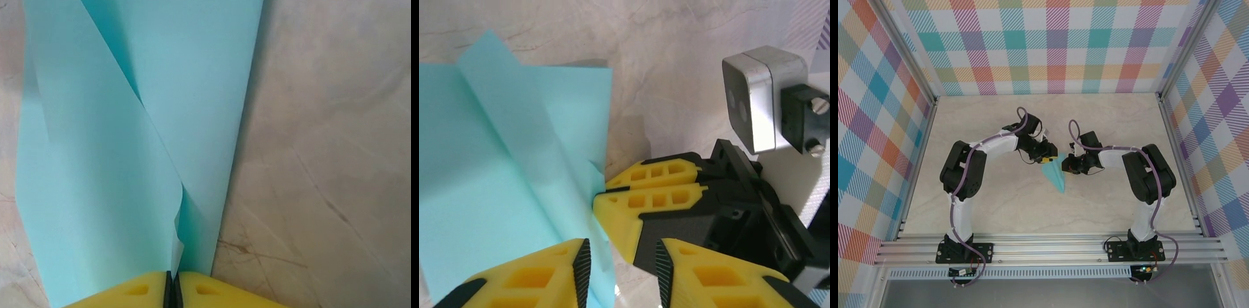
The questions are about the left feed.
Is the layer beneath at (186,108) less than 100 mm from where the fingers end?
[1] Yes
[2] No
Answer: [1] Yes
